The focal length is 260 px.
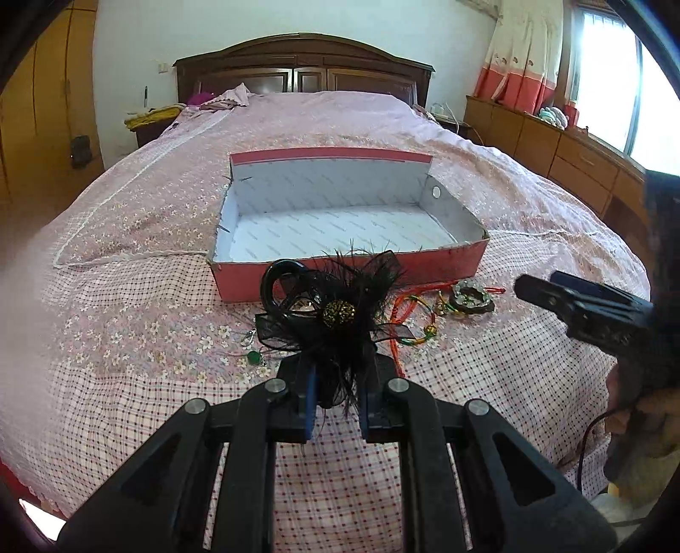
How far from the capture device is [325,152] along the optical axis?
0.30 metres

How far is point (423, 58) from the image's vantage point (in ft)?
5.23

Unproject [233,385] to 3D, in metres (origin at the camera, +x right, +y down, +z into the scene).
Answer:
(-0.072, 0.080, 0.161)

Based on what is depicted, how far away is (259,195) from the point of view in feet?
1.06

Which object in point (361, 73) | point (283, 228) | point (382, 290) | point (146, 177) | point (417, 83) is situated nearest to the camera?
point (382, 290)

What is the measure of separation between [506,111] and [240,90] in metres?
2.00

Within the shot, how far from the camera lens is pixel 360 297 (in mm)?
111

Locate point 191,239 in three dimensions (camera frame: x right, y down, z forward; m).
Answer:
(-0.175, -0.038, 0.281)

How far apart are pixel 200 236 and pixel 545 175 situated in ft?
6.70

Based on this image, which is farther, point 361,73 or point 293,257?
point 361,73

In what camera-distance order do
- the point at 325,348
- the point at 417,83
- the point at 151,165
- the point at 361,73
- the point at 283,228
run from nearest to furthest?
the point at 325,348 < the point at 283,228 < the point at 151,165 < the point at 361,73 < the point at 417,83

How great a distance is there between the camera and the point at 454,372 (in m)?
0.17

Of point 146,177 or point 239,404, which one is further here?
point 146,177

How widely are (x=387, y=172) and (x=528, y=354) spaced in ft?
0.92

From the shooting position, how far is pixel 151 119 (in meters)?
1.21

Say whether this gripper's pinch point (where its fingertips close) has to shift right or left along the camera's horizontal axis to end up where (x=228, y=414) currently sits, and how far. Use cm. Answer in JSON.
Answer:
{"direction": "left", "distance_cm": 3.2}

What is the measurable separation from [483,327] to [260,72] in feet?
6.72

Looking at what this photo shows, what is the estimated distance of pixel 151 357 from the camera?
0.17 m

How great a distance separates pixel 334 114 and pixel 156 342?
122.4cm

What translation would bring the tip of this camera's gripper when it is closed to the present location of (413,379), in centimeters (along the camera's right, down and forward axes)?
(5.8, 4.6, 4.6)

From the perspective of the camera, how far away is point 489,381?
16.7cm

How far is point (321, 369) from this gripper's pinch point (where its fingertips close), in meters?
0.03

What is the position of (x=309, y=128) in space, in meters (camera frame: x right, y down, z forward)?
(-0.091, -0.496, 0.808)

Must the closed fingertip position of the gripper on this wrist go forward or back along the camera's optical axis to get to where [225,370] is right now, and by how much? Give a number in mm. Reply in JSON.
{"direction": "forward", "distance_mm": 39}

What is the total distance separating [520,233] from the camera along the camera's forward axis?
1.187 feet

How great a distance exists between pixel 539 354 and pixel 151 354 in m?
0.34

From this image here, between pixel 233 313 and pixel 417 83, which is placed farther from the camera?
pixel 417 83
